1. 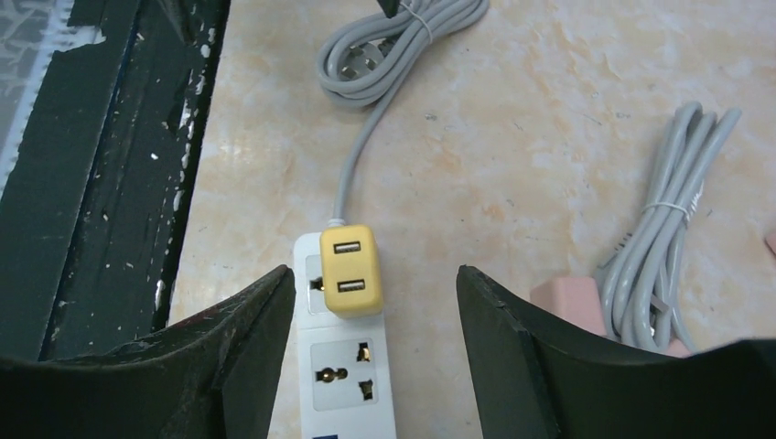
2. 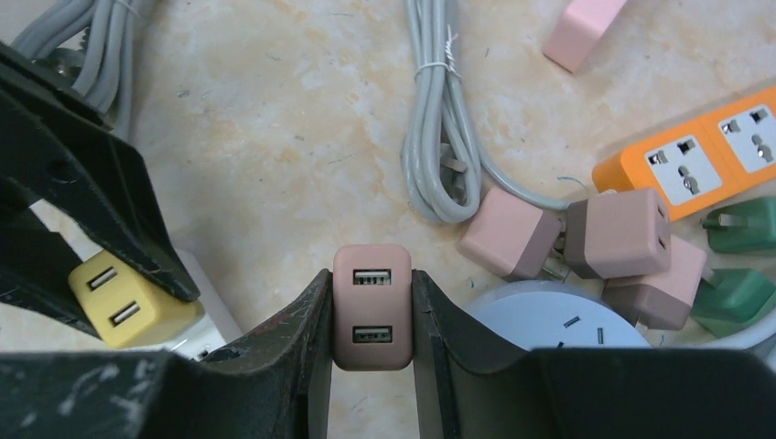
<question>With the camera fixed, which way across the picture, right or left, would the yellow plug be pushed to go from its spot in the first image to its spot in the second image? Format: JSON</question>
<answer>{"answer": "left"}</answer>
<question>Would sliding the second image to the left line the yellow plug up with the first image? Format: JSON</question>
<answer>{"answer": "no"}</answer>
